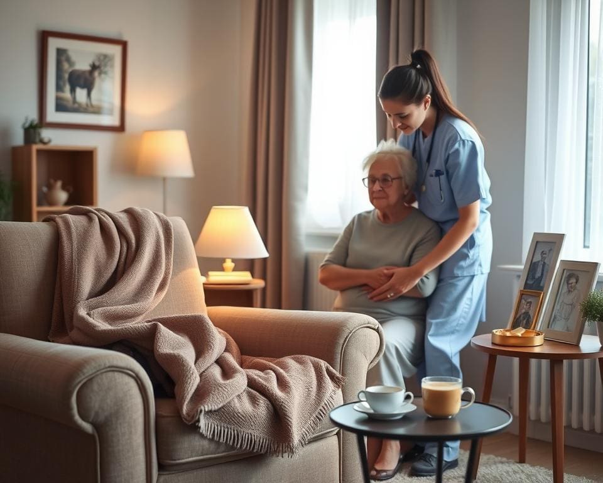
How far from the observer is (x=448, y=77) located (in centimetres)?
348

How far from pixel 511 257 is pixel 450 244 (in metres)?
0.70

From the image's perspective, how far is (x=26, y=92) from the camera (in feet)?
14.3

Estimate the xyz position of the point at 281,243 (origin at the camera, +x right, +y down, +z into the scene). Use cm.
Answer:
(-11, 1, 443)

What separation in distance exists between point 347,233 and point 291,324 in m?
0.72

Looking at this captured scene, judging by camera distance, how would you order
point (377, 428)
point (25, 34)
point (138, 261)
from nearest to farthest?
point (377, 428) < point (138, 261) < point (25, 34)

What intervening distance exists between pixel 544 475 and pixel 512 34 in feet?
5.87

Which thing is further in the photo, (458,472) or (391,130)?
(391,130)

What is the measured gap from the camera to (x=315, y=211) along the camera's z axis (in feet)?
14.7

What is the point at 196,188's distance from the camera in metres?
4.98

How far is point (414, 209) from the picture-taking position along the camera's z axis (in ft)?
9.92

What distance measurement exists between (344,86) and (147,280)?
87.2 inches

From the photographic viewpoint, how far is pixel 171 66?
4832 mm

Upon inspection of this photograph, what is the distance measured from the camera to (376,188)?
2.96 meters

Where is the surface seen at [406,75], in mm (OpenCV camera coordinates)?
(371, -589, 2844)

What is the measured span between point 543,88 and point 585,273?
0.99 meters

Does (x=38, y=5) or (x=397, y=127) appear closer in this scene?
(x=397, y=127)

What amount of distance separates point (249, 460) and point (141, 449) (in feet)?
1.02

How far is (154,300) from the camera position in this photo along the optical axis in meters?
2.47

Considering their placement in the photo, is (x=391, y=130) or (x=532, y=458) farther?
(x=391, y=130)

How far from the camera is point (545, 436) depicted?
327cm

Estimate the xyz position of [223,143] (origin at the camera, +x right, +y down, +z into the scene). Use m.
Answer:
(-0.49, -0.62, 5.06)

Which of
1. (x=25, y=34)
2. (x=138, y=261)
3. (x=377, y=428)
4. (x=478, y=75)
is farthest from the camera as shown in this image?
(x=25, y=34)
